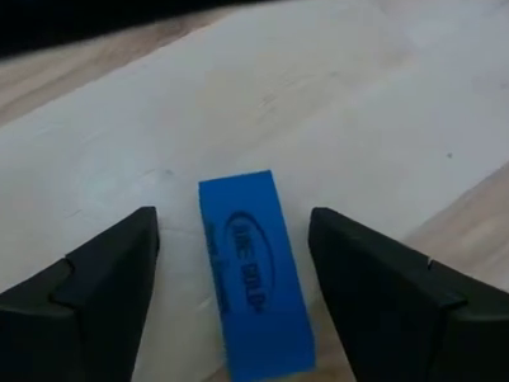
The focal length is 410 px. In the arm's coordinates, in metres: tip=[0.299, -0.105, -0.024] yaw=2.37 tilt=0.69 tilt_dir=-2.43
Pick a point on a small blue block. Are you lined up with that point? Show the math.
Small blue block: at (253, 270)
Spot straight below the gripper: (236, 229)
Offset right in the image: about 0.001 m
Offset up in the image: about -0.011 m
Image right, in the arm's axes = (cos(yaw), sin(yaw)) = (cos(2.37), sin(2.37)) = (-0.717, 0.697)
Image up, in the arm's axes = (-sin(yaw), cos(yaw)) = (-0.697, -0.717)
Move = offset right * image right + offset up * image up = 0.001 * (-0.717, 0.697) + (-0.011) * (-0.697, -0.717) = (0.007, 0.009) m
Target = tip + move = (0.299, -0.105) + (0.007, 0.009) = (0.306, -0.096) m
Distance to move = sqrt(0.007^2 + 0.009^2) = 0.011 m
Lined up (within 0.02 m)? 0.011 < 0.02, so yes
